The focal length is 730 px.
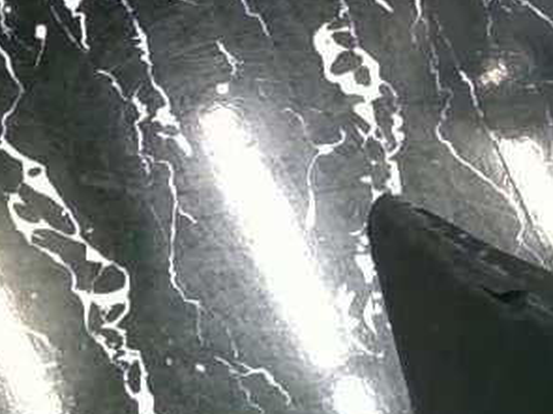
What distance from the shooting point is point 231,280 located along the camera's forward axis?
356 millimetres

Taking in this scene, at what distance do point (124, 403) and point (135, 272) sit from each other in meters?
0.06

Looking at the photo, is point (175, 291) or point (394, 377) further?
point (394, 377)

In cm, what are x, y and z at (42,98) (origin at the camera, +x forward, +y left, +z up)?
(32.8, 10.9, 5.0)

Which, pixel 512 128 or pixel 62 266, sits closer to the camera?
pixel 62 266

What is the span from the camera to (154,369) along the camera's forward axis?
35.1cm

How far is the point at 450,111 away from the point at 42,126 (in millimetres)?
200

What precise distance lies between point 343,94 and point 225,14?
7.0cm

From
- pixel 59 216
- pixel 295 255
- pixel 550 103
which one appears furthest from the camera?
pixel 550 103

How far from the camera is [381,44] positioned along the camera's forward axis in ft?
1.19

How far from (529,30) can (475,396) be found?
1.024 ft

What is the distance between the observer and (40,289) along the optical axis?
0.34 metres

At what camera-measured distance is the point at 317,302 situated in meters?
0.37

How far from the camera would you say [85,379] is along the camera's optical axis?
1.129 ft

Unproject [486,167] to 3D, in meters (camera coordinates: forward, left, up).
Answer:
(0.381, -0.103, 0.021)

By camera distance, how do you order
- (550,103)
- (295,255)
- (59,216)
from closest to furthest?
1. (59,216)
2. (295,255)
3. (550,103)

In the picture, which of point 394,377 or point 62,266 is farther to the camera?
point 394,377

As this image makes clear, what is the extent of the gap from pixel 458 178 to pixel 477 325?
11.04 inches

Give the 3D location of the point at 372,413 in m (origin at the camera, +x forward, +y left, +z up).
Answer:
(0.378, -0.045, -0.099)

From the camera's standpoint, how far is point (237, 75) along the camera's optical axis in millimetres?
348

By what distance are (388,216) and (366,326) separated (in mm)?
235

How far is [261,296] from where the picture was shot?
360 mm

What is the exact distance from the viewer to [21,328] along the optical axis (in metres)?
0.34
